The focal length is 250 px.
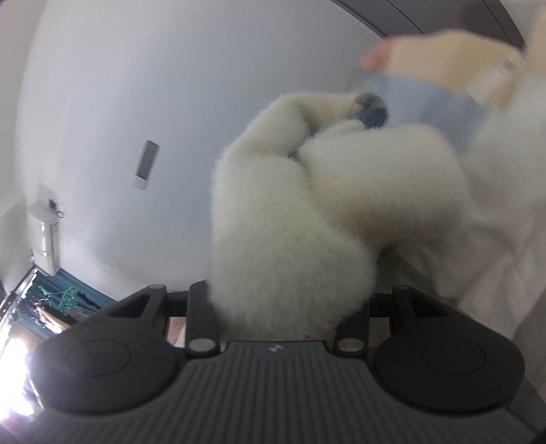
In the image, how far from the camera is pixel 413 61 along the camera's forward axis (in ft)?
0.81

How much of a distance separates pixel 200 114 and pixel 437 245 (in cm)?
142.4

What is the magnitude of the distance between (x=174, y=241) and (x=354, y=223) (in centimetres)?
186.8

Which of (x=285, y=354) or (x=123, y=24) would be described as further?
(x=123, y=24)

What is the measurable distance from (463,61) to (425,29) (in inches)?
36.33

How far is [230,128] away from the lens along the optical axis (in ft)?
4.51

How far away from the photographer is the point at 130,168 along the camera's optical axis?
57.63 inches

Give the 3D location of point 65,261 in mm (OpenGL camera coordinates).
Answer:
(-2123, -503, -1856)

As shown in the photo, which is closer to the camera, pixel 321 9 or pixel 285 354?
pixel 285 354

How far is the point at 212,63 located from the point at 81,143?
107.2 cm

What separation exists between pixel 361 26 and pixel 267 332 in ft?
5.03

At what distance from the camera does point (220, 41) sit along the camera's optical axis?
44.12 inches

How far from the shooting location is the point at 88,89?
116.2 cm

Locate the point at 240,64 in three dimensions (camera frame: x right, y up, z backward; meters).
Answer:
(-0.200, 0.782, -1.192)

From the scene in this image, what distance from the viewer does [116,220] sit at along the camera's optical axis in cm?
165.2

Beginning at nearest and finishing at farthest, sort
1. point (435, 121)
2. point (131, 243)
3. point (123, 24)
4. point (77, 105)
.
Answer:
1. point (435, 121)
2. point (123, 24)
3. point (77, 105)
4. point (131, 243)

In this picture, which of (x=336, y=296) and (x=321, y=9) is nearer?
(x=336, y=296)

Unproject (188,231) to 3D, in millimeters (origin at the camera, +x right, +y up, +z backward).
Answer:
(-623, -146, -1717)

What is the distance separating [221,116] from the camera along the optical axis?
1337mm

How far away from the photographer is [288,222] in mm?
73

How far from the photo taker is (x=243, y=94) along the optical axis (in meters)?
1.28

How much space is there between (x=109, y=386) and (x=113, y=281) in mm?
2538

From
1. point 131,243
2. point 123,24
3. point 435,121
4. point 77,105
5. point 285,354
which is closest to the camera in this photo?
point 285,354
